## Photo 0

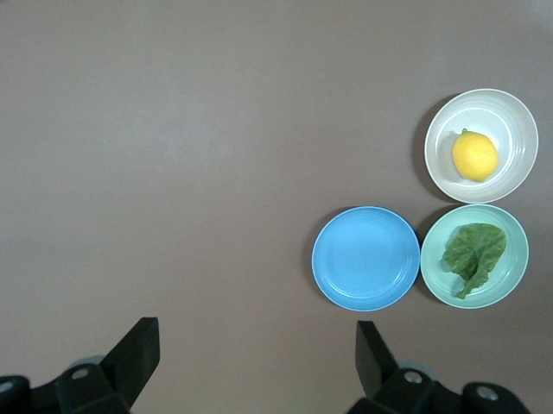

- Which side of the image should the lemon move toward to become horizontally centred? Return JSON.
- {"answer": "left"}
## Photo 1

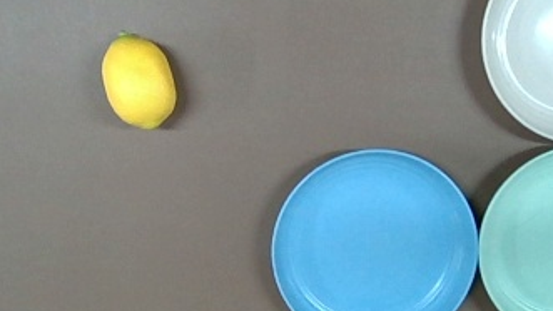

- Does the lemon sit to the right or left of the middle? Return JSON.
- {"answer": "left"}
